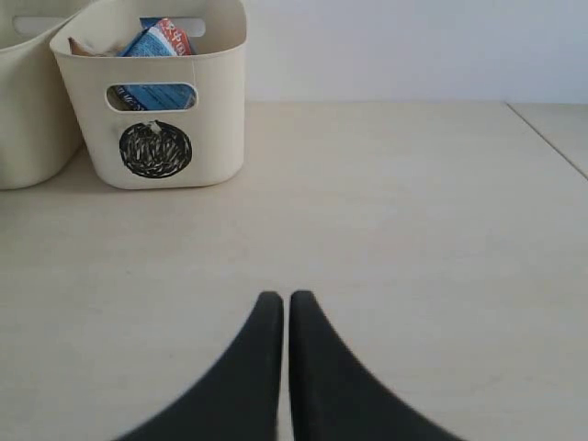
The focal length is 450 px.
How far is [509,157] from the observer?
54.2cm

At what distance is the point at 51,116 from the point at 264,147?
0.23 m

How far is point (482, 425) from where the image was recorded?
0.27 metres

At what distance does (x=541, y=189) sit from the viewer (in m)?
0.49

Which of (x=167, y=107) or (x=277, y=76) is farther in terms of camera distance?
(x=277, y=76)

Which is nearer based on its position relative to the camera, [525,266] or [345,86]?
[525,266]

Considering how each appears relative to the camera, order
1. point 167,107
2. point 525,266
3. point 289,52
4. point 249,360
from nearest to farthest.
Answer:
point 249,360, point 525,266, point 167,107, point 289,52

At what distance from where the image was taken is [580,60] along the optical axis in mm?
629

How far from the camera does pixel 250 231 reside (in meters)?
0.42

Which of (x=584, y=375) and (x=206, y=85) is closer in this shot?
(x=584, y=375)

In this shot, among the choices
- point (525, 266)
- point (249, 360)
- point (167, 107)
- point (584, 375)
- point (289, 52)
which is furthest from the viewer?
point (289, 52)

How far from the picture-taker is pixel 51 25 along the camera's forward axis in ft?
1.95

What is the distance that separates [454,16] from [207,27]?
0.32 meters

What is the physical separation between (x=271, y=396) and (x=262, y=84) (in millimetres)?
611

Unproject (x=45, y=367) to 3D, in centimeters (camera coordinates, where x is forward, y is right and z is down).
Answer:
(30.1, -16.3, 10.9)

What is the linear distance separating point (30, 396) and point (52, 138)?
275 mm

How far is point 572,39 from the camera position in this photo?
611 millimetres

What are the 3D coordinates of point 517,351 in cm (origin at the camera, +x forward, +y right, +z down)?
(31.8, 15.6, 10.4)

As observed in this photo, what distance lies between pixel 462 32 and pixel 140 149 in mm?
444

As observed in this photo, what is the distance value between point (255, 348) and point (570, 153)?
1.923 ft

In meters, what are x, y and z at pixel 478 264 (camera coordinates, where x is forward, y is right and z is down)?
(0.390, 0.158, 0.054)

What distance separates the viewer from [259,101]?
666 mm

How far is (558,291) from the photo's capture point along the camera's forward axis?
1.197 feet
